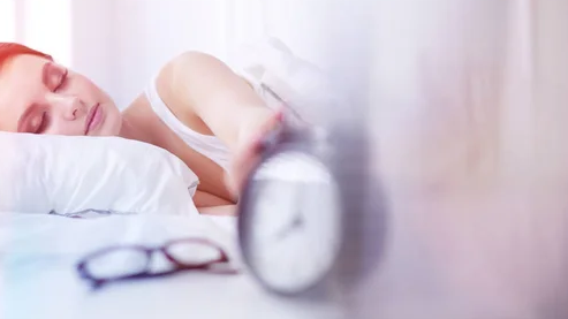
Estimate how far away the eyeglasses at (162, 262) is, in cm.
44.5
